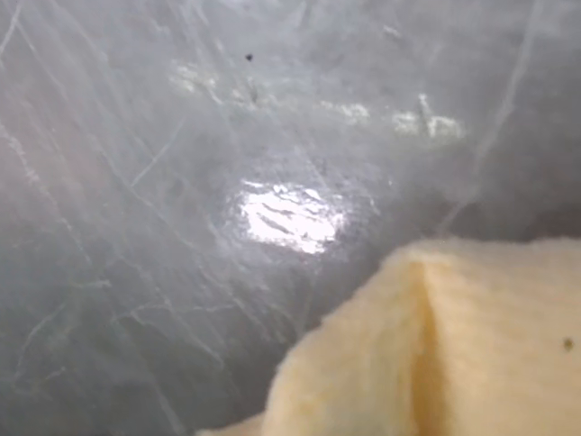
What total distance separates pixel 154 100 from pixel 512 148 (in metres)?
0.07

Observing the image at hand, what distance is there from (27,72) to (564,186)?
0.12 metres

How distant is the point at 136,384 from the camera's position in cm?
16.4

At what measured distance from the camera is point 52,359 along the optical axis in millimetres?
175

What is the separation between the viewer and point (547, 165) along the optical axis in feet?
0.32

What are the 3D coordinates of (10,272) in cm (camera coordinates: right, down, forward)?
(-7.0, 1.3, 16.9)

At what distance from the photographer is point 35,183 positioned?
0.503ft

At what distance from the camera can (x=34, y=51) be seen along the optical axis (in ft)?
0.46

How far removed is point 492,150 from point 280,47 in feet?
0.14

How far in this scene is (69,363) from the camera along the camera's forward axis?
0.566 feet

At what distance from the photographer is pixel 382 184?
112 millimetres

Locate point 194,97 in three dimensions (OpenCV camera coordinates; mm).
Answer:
(-18, -23, 124)

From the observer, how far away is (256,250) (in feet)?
0.43

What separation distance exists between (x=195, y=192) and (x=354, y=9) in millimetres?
51

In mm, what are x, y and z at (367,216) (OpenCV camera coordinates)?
(16, 0, 116)

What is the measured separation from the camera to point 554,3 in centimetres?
8.8

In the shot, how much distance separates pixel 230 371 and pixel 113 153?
5.3 centimetres
